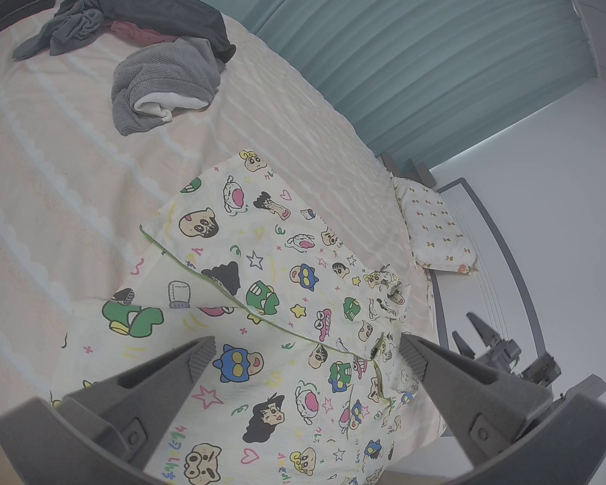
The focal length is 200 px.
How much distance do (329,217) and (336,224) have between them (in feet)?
0.080

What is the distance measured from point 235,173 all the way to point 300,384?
1.015 feet

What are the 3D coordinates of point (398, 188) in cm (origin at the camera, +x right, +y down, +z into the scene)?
(58.5, -33.6, 110.2)

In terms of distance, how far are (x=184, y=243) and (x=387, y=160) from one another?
1.643 metres

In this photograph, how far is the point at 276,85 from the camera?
56.8 centimetres

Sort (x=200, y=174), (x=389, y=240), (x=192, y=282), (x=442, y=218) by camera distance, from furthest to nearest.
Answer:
1. (x=442, y=218)
2. (x=389, y=240)
3. (x=200, y=174)
4. (x=192, y=282)

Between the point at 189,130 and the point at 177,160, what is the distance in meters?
0.071

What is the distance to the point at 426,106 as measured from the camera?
1.097 m

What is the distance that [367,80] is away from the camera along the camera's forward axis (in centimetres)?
105.7

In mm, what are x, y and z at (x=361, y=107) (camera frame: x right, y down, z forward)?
(425, -988, 1221)

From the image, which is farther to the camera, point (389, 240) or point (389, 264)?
point (389, 240)

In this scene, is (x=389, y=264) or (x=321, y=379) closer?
(x=321, y=379)

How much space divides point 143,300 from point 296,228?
24.3cm

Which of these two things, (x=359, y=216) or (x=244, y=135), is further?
(x=359, y=216)

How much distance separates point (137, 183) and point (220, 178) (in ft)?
0.356

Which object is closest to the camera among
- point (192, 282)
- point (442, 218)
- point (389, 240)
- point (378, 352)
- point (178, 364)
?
point (178, 364)

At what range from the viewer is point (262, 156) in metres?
0.351

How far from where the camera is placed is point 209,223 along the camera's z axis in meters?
0.224

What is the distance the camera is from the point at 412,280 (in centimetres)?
68.6

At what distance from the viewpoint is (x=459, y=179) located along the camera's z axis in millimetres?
1142

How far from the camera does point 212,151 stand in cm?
26.9

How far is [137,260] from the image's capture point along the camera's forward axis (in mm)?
157

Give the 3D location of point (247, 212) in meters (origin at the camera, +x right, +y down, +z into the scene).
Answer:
(-0.078, -0.043, 0.270)
